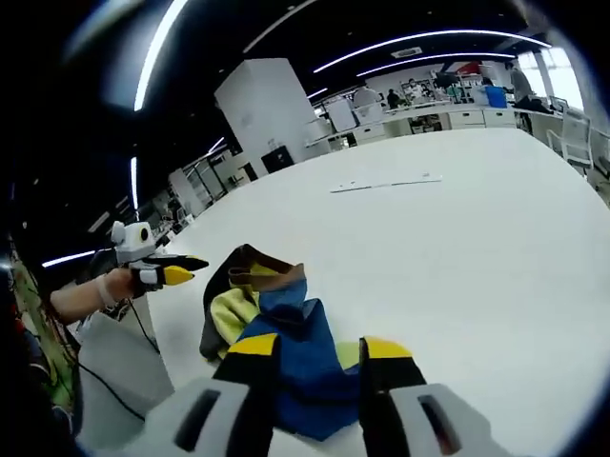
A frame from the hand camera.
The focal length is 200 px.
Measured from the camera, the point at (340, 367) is 143 mm away.
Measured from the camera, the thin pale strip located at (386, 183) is 449 mm away.
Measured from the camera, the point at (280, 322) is 175 mm away.
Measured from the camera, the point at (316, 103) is 4826 mm away.
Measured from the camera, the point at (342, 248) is 318 mm away.
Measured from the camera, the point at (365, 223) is 349 mm away.
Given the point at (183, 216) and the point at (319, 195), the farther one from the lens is the point at (183, 216).
